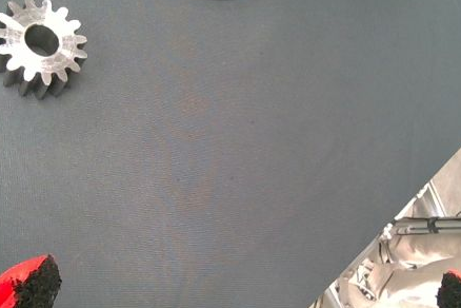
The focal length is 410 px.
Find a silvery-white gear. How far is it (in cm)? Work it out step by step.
Location: (35, 43)
Edges: (33, 91), (44, 0)
Span in pixels = sqrt((44 - 33)**2 + (91 - 0)**2) = 92 px
Actual span ~ 4.3 cm
Distance = focal length * actual span / span in pixels = 410 * 4.3 / 92 = 19.2 cm
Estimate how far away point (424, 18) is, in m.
0.397
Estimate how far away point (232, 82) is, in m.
0.271
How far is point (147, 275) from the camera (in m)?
0.227
